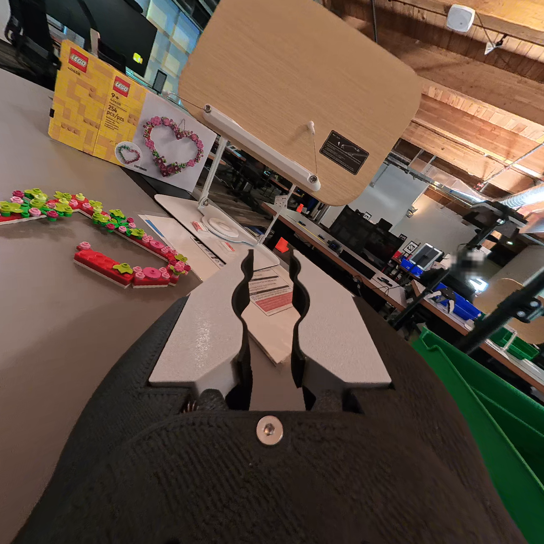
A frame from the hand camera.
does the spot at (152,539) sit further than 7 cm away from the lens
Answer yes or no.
no

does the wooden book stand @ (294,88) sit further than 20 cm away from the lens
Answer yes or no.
yes

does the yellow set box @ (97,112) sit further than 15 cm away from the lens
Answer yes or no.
yes

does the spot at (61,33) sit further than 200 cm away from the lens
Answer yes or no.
yes

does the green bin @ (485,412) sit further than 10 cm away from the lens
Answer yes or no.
yes

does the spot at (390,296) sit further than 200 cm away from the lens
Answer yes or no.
no

